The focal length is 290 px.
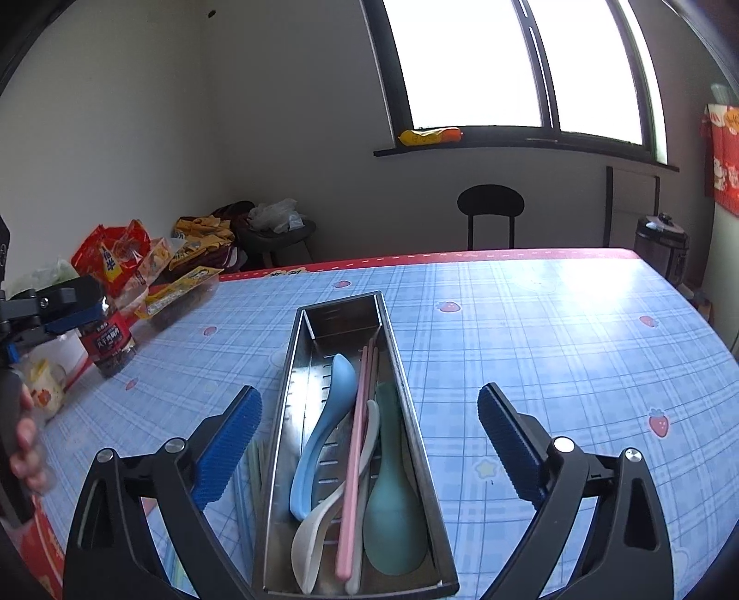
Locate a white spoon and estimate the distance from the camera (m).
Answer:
[324,522], 0.122 m

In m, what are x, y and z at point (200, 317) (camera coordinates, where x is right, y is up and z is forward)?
(-0.299, -0.019, 0.447)

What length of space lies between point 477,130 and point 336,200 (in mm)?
705

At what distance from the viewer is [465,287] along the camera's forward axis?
36.8cm

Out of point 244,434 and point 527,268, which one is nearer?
point 244,434

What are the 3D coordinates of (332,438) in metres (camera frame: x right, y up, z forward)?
(-0.027, -0.098, 0.195)

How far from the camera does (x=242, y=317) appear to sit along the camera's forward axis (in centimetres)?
41.6

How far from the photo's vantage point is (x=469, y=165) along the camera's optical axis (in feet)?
3.25

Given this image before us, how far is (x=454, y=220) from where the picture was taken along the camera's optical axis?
1.12m

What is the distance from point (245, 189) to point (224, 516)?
4.617 feet

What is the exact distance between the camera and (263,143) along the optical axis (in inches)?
43.80

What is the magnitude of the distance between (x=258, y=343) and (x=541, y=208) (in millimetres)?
1189

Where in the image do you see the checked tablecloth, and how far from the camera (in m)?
(554, 333), 0.253 m

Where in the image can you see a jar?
(109,342)

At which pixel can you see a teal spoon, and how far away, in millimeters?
[393,499], 136 millimeters

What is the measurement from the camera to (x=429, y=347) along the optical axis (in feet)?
0.92

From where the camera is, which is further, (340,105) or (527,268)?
(340,105)

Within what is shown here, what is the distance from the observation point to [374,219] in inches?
46.81

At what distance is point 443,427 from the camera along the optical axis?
0.20 metres

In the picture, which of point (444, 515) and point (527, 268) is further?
point (527, 268)

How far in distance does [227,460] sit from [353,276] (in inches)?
15.97

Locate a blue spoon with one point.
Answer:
(324, 429)
